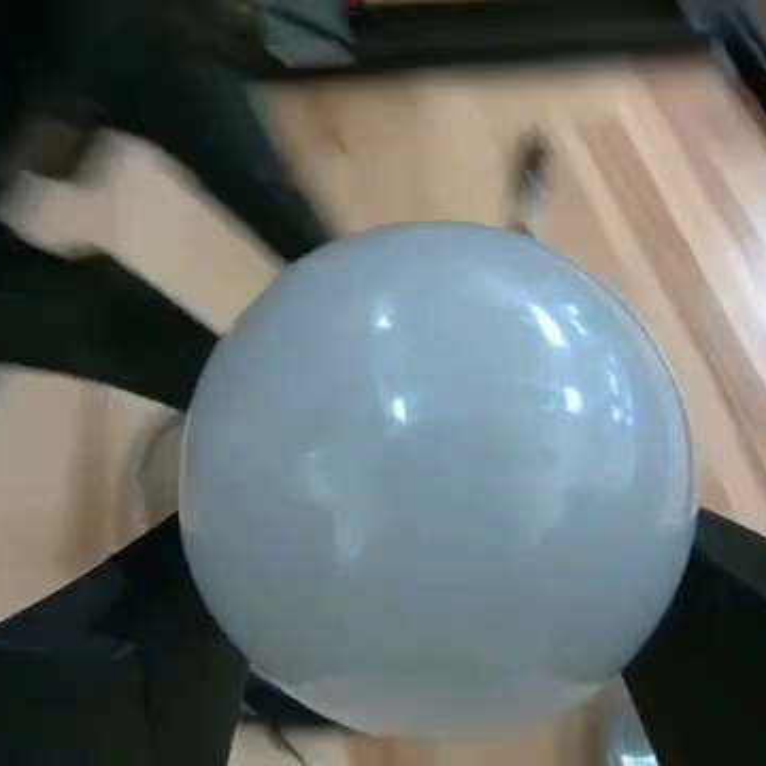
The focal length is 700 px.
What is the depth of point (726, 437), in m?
0.330
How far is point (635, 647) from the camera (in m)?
0.079
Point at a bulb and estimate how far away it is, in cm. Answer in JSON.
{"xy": [437, 486], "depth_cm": 7.1}
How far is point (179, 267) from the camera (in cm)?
37.9
